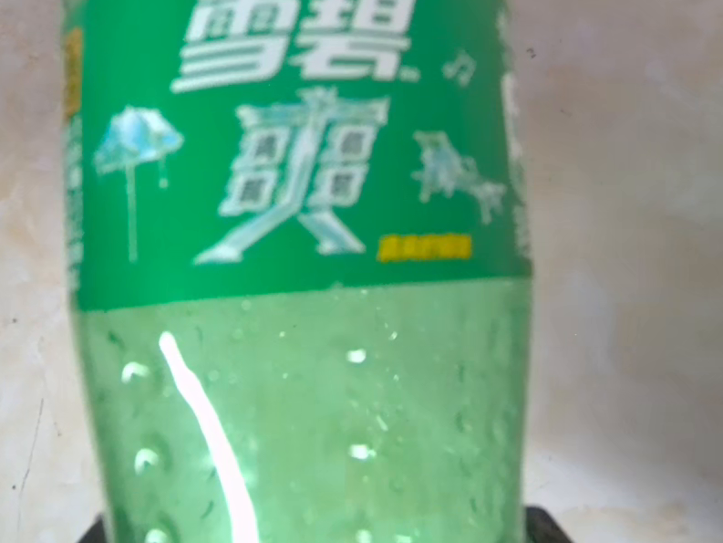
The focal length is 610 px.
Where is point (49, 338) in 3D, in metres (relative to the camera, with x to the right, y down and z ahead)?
(-0.131, 0.025, 0.253)

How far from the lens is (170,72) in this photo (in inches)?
2.12

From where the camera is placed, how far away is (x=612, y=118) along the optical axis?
0.630 ft

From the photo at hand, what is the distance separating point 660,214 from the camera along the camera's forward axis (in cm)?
18.5

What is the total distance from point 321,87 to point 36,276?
0.250m

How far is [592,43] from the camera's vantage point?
0.644 ft

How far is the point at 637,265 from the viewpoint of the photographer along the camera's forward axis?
185 mm

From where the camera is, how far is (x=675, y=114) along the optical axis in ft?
0.612

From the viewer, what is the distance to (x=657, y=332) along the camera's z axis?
0.182 m

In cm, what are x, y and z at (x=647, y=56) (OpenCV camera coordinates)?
(8.8, -6.4, 19.0)

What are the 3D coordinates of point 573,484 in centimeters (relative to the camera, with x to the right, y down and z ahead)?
(5.9, 5.4, 18.5)

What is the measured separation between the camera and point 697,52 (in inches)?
7.33

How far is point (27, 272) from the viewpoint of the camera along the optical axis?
261 millimetres

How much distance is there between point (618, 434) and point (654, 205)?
6.2cm
